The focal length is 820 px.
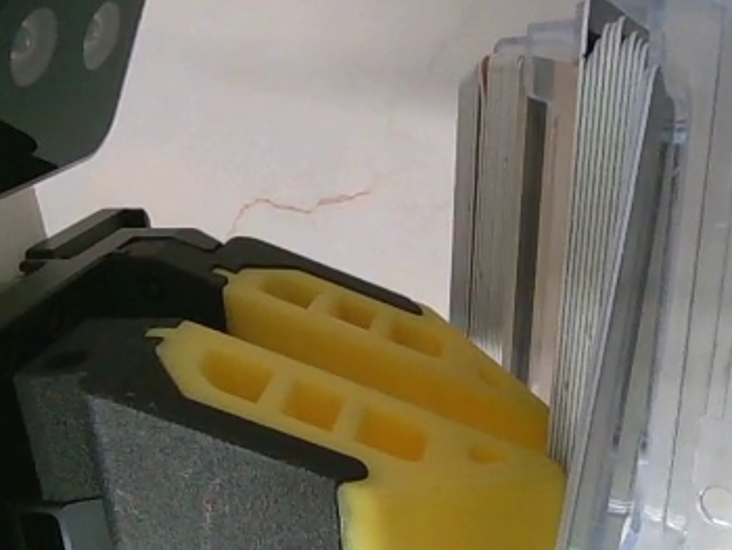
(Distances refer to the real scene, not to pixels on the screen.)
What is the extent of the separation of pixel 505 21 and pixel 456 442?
15.5 centimetres

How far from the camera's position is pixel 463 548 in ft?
0.352

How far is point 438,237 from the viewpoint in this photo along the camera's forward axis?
10.35 inches

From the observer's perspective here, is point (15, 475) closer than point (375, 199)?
Yes

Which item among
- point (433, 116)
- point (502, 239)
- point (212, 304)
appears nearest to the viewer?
point (212, 304)

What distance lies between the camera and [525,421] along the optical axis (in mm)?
133

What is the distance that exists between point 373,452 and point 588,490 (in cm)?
3.6

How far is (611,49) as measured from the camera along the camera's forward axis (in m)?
0.108

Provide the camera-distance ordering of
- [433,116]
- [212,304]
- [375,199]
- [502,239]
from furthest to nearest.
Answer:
[375,199]
[433,116]
[502,239]
[212,304]

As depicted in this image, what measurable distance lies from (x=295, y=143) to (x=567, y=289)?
0.663ft

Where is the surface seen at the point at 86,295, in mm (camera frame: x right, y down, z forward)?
(-45, 3, 132)

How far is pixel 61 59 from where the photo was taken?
11.0 cm

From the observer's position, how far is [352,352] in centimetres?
13.6

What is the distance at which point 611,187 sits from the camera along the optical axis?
0.111m

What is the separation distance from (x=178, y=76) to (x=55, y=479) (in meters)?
0.273

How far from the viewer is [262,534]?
10.1cm

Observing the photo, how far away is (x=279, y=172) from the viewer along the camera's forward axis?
0.314 metres

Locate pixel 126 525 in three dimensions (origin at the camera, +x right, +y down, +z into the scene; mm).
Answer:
(-31, 33, 104)

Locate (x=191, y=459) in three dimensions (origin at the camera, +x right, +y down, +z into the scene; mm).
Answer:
(-22, 23, 100)

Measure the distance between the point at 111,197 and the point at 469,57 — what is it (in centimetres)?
23.0

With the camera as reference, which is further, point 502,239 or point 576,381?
point 502,239
